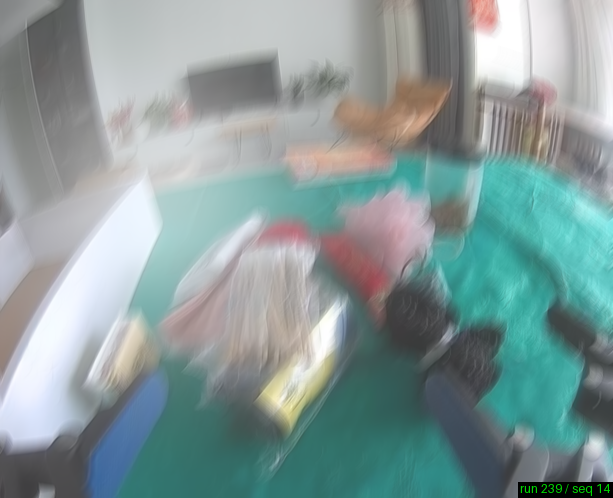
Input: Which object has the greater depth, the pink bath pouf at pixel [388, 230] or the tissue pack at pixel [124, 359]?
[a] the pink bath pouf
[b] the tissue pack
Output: [a] the pink bath pouf
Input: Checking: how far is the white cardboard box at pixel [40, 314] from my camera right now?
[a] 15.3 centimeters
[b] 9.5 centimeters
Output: [a] 15.3 centimeters
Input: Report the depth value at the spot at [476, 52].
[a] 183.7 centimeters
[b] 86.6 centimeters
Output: [a] 183.7 centimeters
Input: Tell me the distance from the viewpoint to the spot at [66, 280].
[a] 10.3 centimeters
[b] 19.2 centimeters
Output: [b] 19.2 centimeters
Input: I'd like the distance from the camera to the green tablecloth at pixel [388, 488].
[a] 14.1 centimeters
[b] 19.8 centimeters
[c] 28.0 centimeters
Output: [a] 14.1 centimeters
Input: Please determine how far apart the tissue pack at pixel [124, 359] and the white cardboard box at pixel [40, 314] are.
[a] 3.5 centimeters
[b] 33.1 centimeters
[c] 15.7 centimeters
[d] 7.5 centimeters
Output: [d] 7.5 centimeters
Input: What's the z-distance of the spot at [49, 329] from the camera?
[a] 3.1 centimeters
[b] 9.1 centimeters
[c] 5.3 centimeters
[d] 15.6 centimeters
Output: [d] 15.6 centimeters
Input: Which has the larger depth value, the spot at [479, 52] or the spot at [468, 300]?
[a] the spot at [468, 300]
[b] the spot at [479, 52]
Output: [b] the spot at [479, 52]
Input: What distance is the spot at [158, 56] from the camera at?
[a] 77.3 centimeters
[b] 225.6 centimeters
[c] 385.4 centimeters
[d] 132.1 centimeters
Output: [b] 225.6 centimeters
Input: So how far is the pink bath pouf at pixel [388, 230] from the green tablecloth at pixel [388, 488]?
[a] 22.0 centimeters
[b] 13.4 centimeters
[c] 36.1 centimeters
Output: [a] 22.0 centimeters
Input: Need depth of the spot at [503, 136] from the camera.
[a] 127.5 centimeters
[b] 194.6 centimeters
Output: [b] 194.6 centimeters
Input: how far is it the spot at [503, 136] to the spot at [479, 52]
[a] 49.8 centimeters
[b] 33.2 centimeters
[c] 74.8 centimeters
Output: [c] 74.8 centimeters
